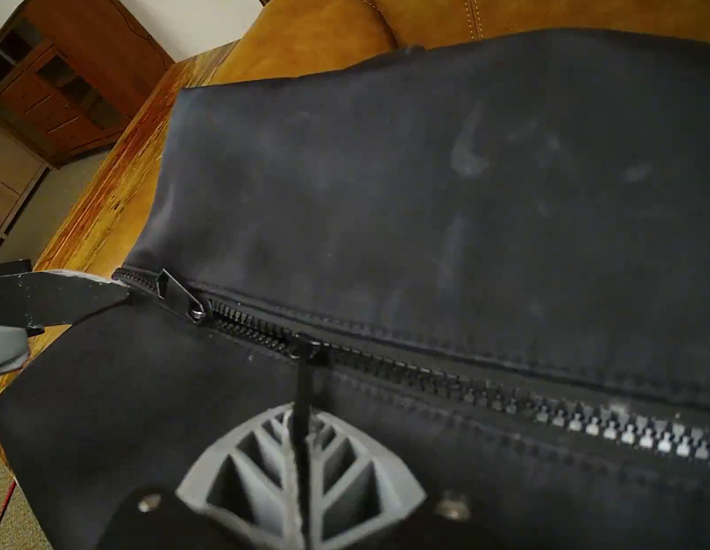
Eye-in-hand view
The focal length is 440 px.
- Next, the distance between pixel (141, 122) and pixel (122, 3). Report lengths in inches. Number only.
= 53.2
- Q: distance between pixel (82, 268) and pixel (115, 302), in inches? Number only.
= 34.4
- How far off is pixel (259, 202) from pixel (341, 437), in inches? Number only.
= 3.4
